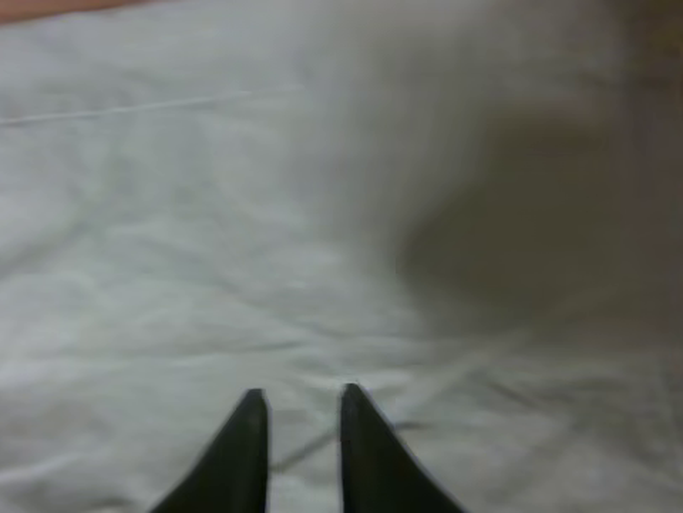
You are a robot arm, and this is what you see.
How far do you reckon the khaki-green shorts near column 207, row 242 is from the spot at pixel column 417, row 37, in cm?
Around 11.3 centimetres
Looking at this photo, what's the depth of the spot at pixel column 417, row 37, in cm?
Around 17.3 centimetres
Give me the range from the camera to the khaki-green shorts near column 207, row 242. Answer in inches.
Around 7.3 inches
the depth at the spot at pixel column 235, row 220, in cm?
Around 18.4 centimetres
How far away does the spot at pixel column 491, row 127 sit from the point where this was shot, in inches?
Around 6.5 inches
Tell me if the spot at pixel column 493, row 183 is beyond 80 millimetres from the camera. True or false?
True
